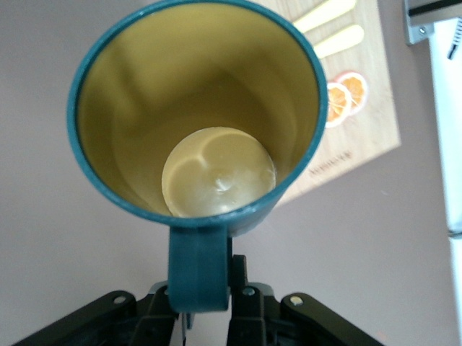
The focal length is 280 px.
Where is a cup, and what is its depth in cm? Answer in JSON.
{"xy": [185, 66], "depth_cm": 12.8}
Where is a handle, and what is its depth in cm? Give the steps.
Pixel: (199, 250)
Opposite edges: (168, 269), (227, 269)
Apparent span = 227 − 168 = 59 px
Real span ≈ 2.0 cm
Distance from the camera = focal length × real span / apparent span = 280 × 2.0 / 59 = 9.5 cm
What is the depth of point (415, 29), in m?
0.38
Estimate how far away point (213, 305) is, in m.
0.10
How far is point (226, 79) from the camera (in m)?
0.14
